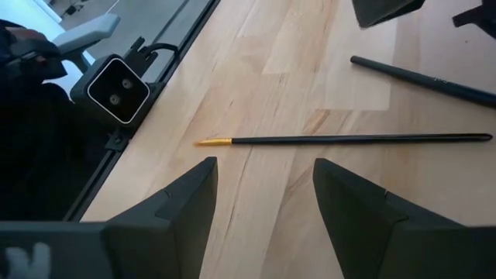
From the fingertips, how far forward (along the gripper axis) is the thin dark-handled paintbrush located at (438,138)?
About 18 mm.
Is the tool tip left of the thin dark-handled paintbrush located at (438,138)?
Yes.
